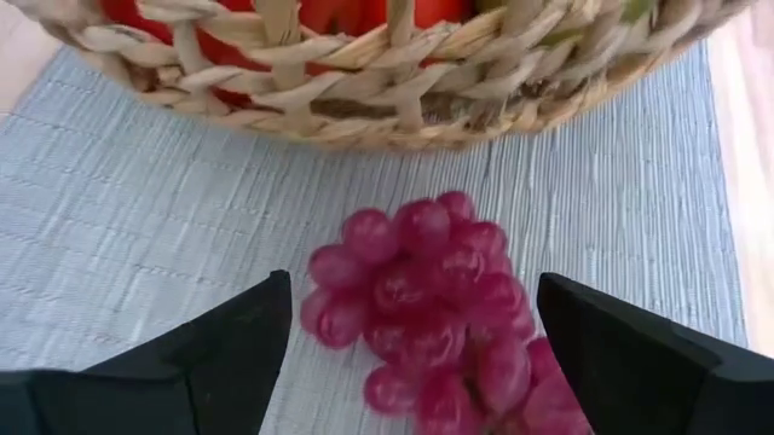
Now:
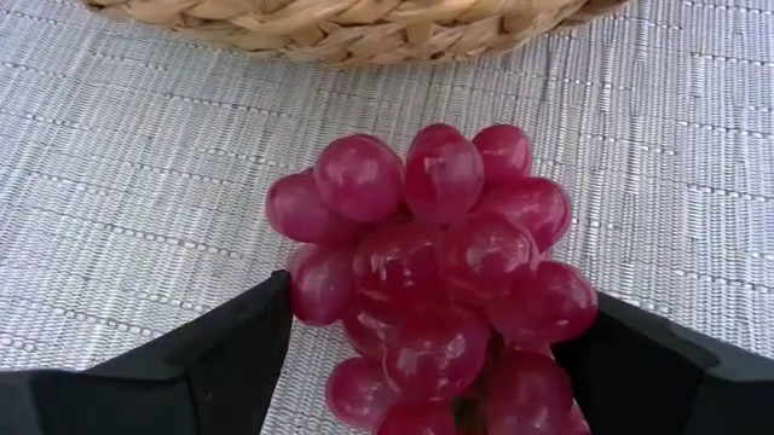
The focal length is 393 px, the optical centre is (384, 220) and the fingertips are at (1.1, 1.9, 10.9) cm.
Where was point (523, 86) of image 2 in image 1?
[471, 168]
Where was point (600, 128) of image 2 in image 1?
[526, 201]
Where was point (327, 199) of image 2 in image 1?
[353, 251]
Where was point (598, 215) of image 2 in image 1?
[524, 265]
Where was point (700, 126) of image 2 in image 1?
[595, 201]
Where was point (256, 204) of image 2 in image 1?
[264, 252]
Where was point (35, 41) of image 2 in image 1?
[74, 107]
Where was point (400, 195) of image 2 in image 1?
[400, 243]
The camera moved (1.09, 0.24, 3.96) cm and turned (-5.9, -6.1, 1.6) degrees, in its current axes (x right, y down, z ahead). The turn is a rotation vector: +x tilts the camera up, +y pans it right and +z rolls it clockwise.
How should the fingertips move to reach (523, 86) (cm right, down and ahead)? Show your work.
Match in image 1: (471, 168)
Lens distortion: small
With the camera's turn undone = (471, 168) rotated by (5.9, 6.1, -1.6) degrees = (516, 121)
Disparity in y = 121 - 86 = 35 px
Pixels from centre = 121 - 220 = -99 px
Depth = (focal length * move down - pixels from centre * move ahead) / disparity = (393 * 0.24 - (-99) * 3.96) / 35 = (94.32 - (-392.04)) / 35 = 486.36 / 35 = 13.9 cm
Right of the camera = (x - centre x) * depth / focal length = (523 - 384) * 13.9 / 393 = 4.9 cm
Down from the camera = (y - centre y) * depth / focal length = (86 - 220) * 13.9 / 393 = -4.7 cm
Offset = (right, down, depth) - fingertips = (4.9, -4.7, 13.9) - (1.1, 1.9, 10.9) = (3.8, -6.6, 3.0) cm
Between the fingers? no
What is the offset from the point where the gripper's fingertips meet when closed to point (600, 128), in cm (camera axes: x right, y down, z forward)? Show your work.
Match in image 1: (526, 201)
Lens distortion: small
With the camera's turn undone = (526, 201) rotated by (5.9, 6.1, -1.6) degrees = (576, 153)
Disparity in y = 153 - 128 = 25 px
Pixels from centre = 153 - 220 = -67 px
Depth = (focal length * move down - pixels from centre * move ahead) / disparity = (393 * 0.24 - (-67) * 3.96) / 25 = (94.32 - (-265.32)) / 25 = 359.64 / 25 = 14.4 cm
Right of the camera = (x - centre x) * depth / focal length = (600 - 384) * 14.4 / 393 = 7.9 cm
Down from the camera = (y - centre y) * depth / focal length = (128 - 220) * 14.4 / 393 = -3.4 cm
Offset = (right, down, depth) - fingertips = (7.9, -3.4, 14.4) - (1.1, 1.9, 10.9) = (6.8, -5.3, 3.5) cm
Between the fingers? no
